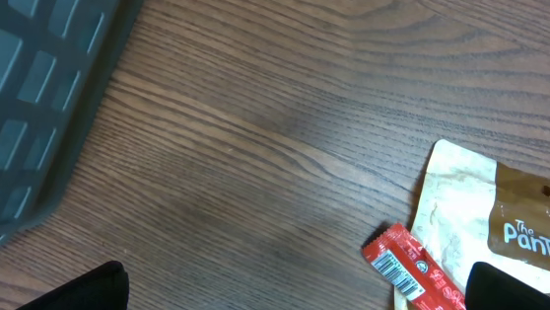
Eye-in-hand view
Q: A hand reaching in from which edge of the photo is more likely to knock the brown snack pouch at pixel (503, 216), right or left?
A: Right
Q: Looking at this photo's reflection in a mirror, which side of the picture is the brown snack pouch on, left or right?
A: Left
